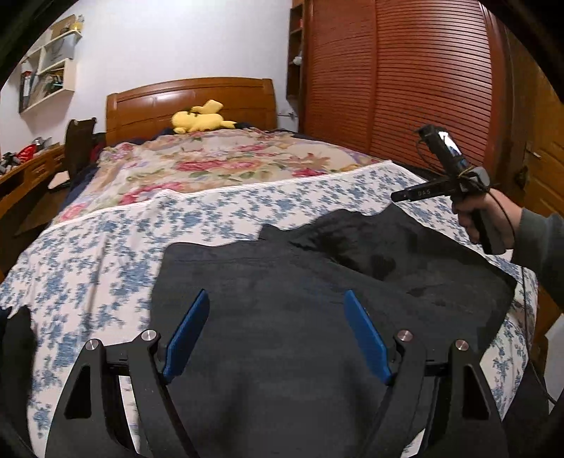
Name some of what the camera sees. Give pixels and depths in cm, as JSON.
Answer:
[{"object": "blue-flowered sheet", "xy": [105, 254], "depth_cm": 29.6}, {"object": "headboard", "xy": [189, 98], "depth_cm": 128.0}]

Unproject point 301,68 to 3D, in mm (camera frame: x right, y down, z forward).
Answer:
(184, -1237, 1246)

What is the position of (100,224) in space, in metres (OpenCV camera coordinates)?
(-0.398, -0.027, 0.374)

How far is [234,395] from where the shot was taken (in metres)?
0.146

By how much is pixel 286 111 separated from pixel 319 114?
567 millimetres

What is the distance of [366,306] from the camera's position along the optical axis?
0.094 metres

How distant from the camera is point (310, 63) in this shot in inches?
47.41

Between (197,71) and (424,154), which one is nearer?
(424,154)

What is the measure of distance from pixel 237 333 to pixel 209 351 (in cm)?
3.5

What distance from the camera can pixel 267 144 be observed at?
112.5cm

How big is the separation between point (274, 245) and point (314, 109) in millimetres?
1394

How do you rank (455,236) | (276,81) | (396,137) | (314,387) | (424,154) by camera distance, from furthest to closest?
1. (276,81)
2. (396,137)
3. (424,154)
4. (455,236)
5. (314,387)

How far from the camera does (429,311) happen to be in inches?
7.71

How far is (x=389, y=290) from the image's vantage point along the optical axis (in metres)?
0.234

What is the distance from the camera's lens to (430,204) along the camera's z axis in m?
0.506

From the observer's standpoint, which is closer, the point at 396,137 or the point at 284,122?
the point at 396,137

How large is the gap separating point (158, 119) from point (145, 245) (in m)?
1.390

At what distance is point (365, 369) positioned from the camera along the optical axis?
16.5cm
